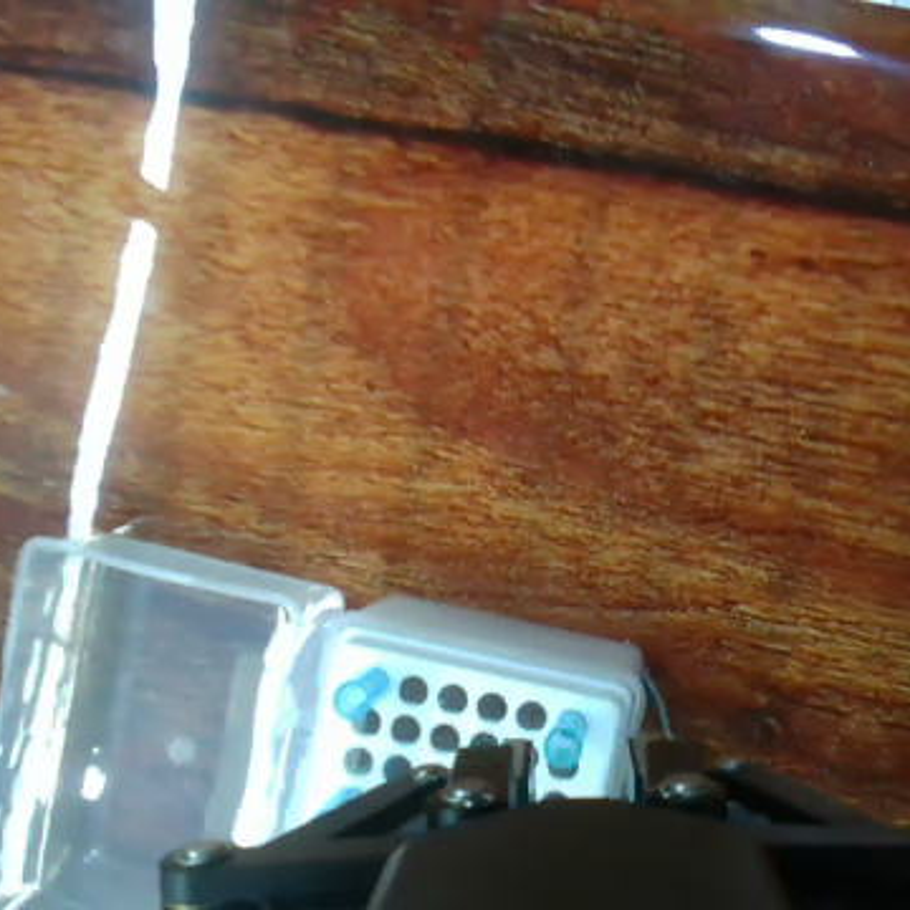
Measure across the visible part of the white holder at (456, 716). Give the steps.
True size: about 8.5 cm
Edge pixels: (319, 706), (642, 690)
Size in pixels = sqrt((642 - 319)^2 + (706 - 690)^2) = 323 px
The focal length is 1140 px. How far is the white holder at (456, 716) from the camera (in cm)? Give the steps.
Depth = focal length * true size / size in pixels = 1140 * 8.5 / 323 = 30.0 cm
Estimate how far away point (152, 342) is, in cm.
36.1
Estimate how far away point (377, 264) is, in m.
0.35
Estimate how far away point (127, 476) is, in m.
0.36
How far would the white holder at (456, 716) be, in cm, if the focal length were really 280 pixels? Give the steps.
Depth = focal length * true size / size in pixels = 280 * 8.5 / 323 = 7.4 cm
